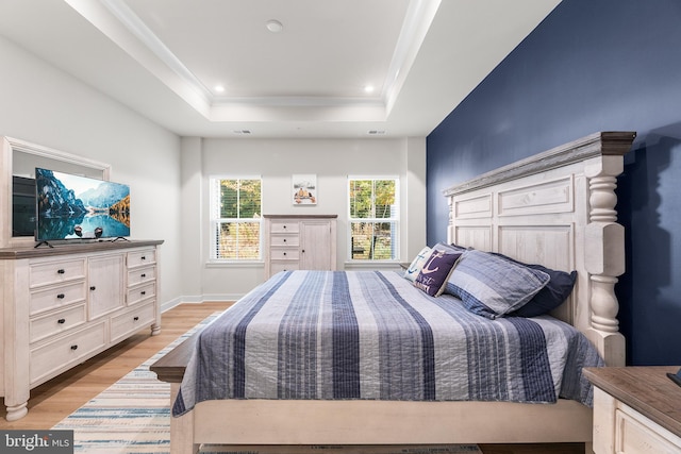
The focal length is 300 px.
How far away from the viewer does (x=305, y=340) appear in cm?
138

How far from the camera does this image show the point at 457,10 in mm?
1904

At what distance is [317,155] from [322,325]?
145 inches

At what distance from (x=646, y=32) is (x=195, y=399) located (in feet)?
8.59

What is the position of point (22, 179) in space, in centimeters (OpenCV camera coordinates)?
(-243, -37, 228)

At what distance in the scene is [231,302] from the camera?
4.68 meters

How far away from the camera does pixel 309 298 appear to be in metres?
1.95

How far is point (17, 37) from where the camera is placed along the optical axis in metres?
2.21

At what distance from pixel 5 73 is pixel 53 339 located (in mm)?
2003

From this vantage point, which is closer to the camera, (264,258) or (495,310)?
(495,310)

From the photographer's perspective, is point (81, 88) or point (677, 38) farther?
point (81, 88)

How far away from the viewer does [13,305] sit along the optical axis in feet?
5.96

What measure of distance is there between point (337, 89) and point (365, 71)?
1.75 feet

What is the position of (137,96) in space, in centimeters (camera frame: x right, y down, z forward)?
(-219, -141, 321)

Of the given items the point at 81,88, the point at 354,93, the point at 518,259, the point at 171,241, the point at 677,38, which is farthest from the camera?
the point at 171,241

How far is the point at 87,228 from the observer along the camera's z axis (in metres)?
2.73

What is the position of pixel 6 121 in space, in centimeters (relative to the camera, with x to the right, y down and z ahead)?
(-251, -79, 224)

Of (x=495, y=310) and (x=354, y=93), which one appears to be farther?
(x=354, y=93)

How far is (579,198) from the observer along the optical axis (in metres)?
1.51

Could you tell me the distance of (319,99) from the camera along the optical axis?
392 cm

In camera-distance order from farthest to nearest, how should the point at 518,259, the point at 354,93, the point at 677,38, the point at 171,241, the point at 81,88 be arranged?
the point at 171,241
the point at 354,93
the point at 81,88
the point at 518,259
the point at 677,38

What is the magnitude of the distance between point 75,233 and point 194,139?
250 cm

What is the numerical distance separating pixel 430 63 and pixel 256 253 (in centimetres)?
364
